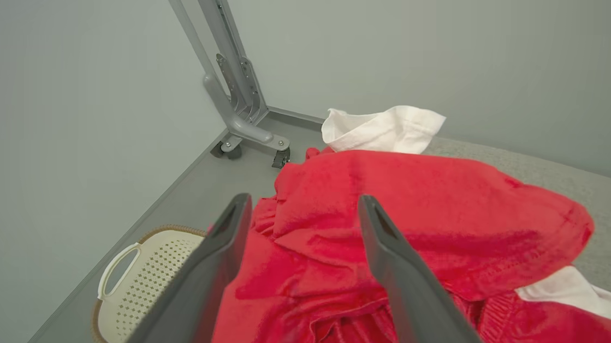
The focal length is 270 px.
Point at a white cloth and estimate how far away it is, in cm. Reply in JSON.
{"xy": [399, 130], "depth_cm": 20.6}
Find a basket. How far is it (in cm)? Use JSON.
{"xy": [166, 246], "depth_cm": 55.4}
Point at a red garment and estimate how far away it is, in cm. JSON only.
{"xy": [496, 230], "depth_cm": 14.3}
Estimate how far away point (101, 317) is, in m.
0.469
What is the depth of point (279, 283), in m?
0.182
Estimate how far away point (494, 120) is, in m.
0.497
